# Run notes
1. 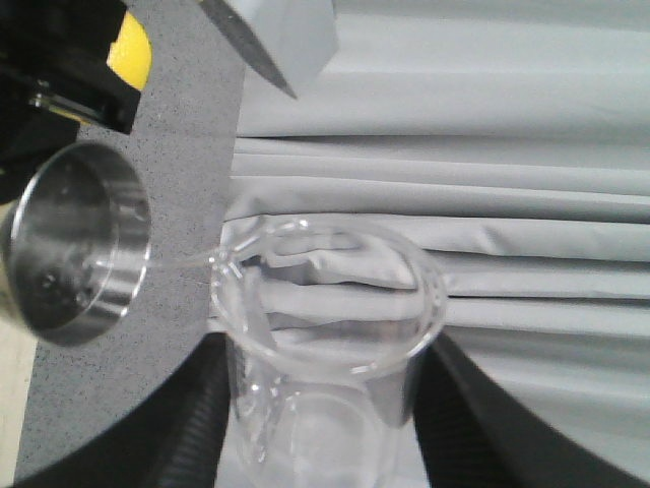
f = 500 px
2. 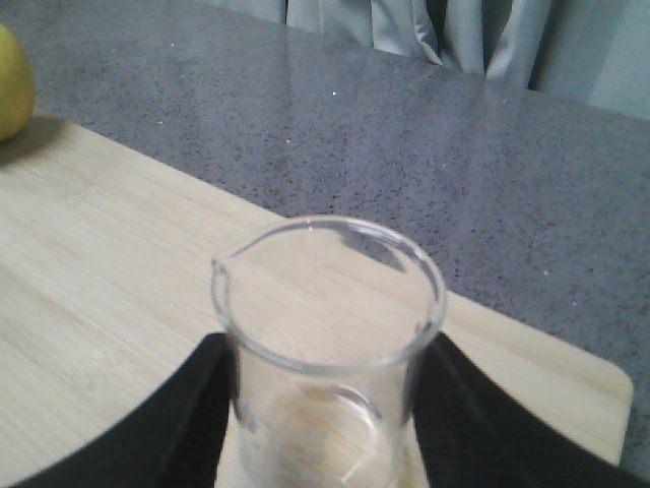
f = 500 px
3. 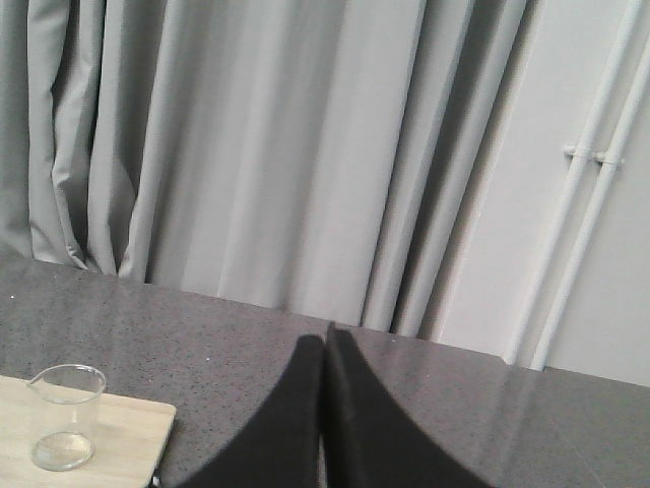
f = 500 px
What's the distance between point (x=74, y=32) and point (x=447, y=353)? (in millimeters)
720mm
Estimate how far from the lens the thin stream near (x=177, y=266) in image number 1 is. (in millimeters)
558mm
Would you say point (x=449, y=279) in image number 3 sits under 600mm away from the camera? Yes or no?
No
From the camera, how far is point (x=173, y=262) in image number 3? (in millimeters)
805mm
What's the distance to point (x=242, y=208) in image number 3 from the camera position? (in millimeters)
750mm
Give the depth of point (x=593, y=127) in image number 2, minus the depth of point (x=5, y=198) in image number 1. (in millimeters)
304mm
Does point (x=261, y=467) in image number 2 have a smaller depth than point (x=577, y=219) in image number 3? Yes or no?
Yes
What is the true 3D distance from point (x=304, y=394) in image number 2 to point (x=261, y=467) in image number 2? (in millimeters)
35mm
